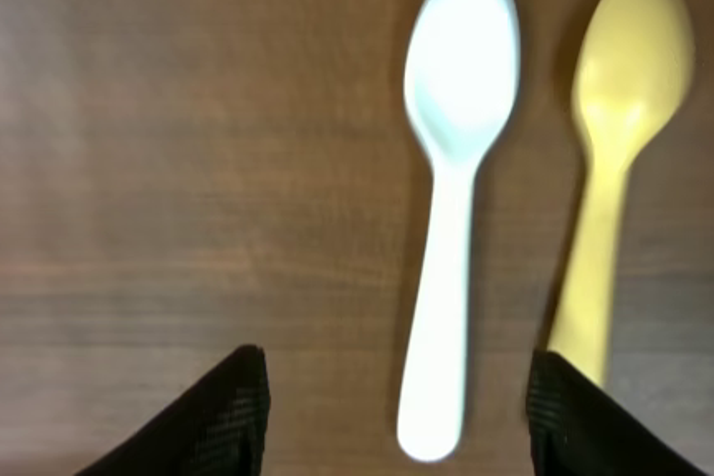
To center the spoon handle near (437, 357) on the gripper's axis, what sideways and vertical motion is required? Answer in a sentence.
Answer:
To line the gripper up with the spoon handle near (437, 357) in its own frame, it should move 0.5 inches right and 2.2 inches down.
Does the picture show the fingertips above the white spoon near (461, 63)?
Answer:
No.
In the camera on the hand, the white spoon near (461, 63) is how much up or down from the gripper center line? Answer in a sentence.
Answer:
For the arm to point straight at the white spoon near (461, 63), its up/down shift in the gripper's own frame is 1.4 inches up.
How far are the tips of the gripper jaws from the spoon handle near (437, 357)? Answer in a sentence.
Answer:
The spoon handle near (437, 357) is located 3.3 inches from the end effector's fingertips.
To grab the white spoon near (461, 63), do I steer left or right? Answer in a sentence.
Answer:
Horizontally, the white spoon near (461, 63) is offset from the gripper to the right.
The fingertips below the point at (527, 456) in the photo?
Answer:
No.
